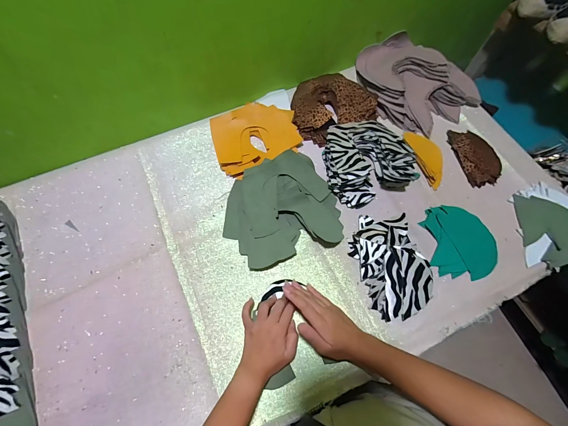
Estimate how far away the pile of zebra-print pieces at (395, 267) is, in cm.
48.8
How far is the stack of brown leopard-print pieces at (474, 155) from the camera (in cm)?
58.7
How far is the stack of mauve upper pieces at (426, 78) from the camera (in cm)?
64.0
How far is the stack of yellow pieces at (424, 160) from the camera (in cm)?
57.9
